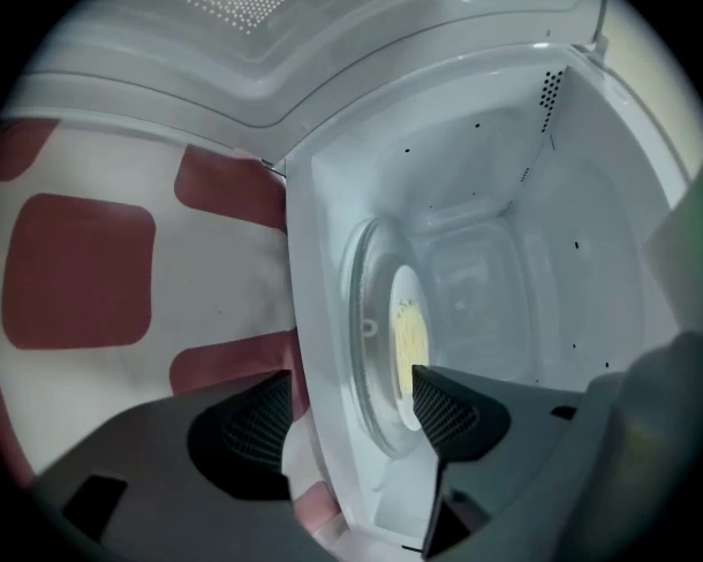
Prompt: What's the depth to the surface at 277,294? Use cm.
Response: 11.2

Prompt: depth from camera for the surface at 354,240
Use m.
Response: 0.122

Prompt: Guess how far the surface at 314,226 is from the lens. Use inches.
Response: 3.7

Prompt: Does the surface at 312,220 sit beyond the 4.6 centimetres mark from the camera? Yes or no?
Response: Yes.

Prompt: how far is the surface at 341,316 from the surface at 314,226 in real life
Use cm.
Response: 5.2

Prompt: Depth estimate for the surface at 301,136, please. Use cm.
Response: 8.9

